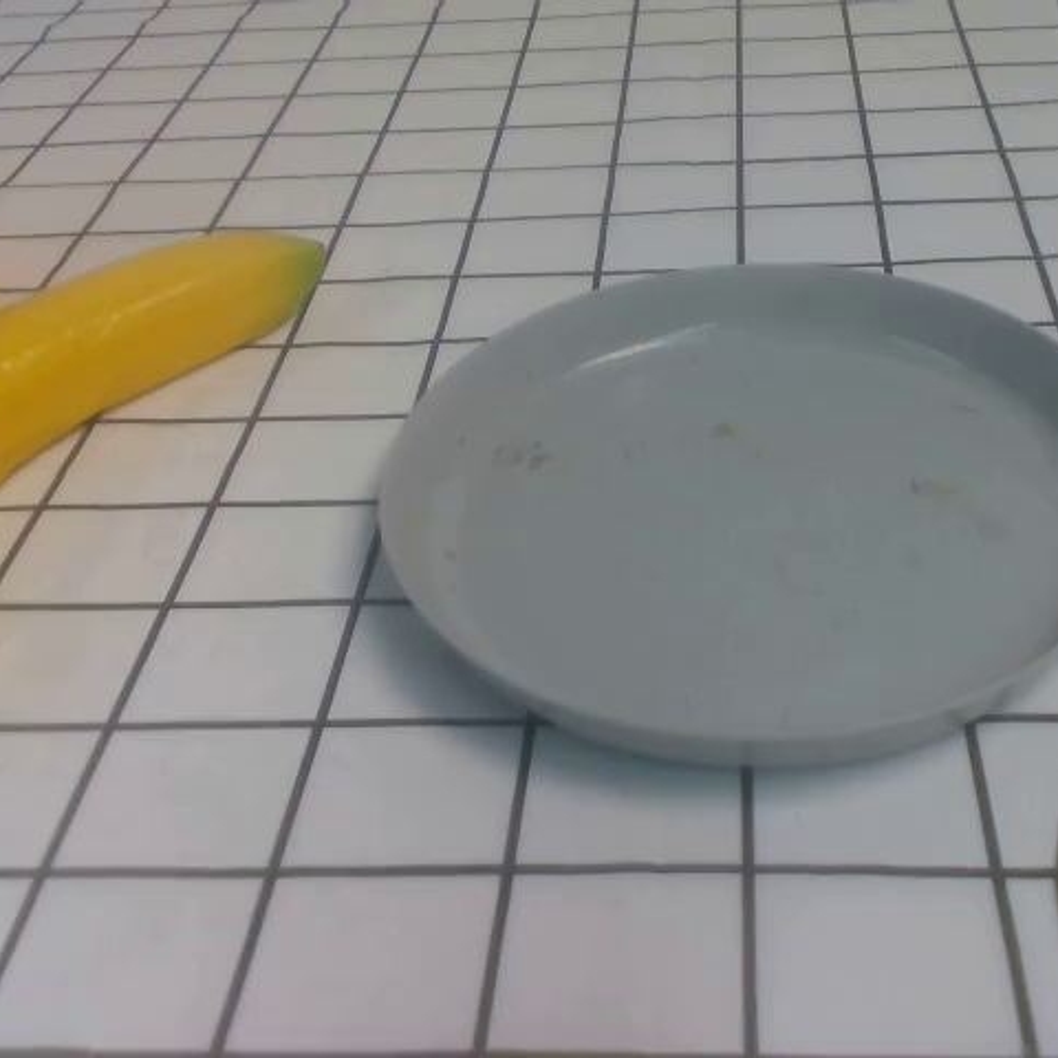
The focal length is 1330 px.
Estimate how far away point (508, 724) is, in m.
0.298
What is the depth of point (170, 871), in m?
0.274
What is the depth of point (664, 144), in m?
0.515
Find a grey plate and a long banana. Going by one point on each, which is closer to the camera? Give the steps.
Grey plate: at (739, 516), depth ≈ 34.4 cm
Long banana: at (91, 342), depth ≈ 38.1 cm
Comparison: 34.4 < 38.1
Closer to the camera: grey plate
